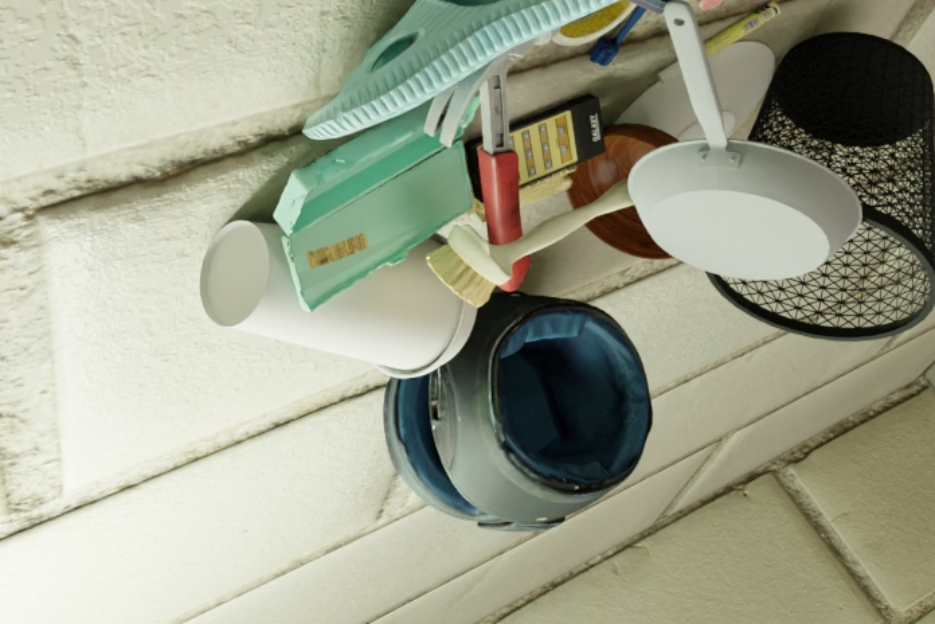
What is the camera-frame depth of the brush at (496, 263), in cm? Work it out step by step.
Edges: (456, 296), (624, 184)
Real size across the line of sight ~ 17.0 cm
Size in pixels = sqrt((624 - 456)**2 + (296 - 184)**2) = 202 px
Focal length ~ 1230 px
Distance = focal length * real size / size in pixels = 1230 * 17.0 / 202 = 103.5 cm
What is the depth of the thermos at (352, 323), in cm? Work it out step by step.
Edges: (200, 287), (476, 315)
Real size across the line of sight ~ 22.9 cm
Size in pixels = sqrt((476 - 200)**2 + (315 - 287)**2) = 277 px
Distance = focal length * real size / size in pixels = 1230 * 22.9 / 277 = 101.7 cm
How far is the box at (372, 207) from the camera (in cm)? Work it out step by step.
Edges: (283, 248), (464, 146)
Real size across the line of sight ~ 16.0 cm
Size in pixels = sqrt((464 - 283)**2 + (248 - 146)**2) = 208 px
Distance = focal length * real size / size in pixels = 1230 * 16.0 / 208 = 94.6 cm
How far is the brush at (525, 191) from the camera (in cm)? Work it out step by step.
Edges: (470, 212), (571, 178)
Real size across the line of sight ~ 9.7 cm
Size in pixels = sqrt((571 - 470)**2 + (212 - 178)**2) = 107 px
Distance = focal length * real size / size in pixels = 1230 * 9.7 / 107 = 111.5 cm
